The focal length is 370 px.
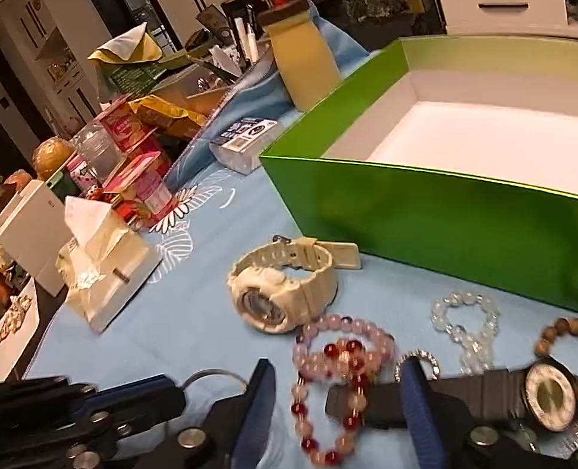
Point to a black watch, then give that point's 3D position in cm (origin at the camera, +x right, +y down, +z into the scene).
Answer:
[546, 396], at (9.8, 6.0, 10.4)

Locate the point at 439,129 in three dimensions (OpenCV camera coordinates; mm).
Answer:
(130, -97, 298)

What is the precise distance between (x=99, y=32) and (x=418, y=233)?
4.164 meters

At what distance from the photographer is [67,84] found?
3.324m

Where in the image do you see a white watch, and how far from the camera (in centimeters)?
(279,280), 19.5 centimeters

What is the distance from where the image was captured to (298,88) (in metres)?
0.433

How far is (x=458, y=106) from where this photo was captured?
0.313 meters

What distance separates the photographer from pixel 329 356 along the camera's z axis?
177 millimetres

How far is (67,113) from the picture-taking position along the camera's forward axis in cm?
368.5

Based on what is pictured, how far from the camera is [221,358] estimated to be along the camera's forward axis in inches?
8.68

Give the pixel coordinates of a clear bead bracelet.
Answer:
(463, 315)

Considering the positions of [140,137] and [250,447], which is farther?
[140,137]

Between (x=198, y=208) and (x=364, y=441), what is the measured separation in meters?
0.286

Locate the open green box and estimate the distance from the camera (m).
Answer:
[522,244], 0.137 m

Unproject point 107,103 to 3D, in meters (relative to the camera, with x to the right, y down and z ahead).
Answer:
(-0.334, -0.242, 0.578)

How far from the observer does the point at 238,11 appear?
1.604ft

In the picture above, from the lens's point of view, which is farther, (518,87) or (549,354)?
(518,87)

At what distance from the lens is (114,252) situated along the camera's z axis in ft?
0.979

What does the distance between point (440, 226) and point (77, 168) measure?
70.8 centimetres

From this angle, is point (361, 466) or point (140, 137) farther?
point (140, 137)

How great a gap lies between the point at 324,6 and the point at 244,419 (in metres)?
3.867

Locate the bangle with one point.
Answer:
(216,376)
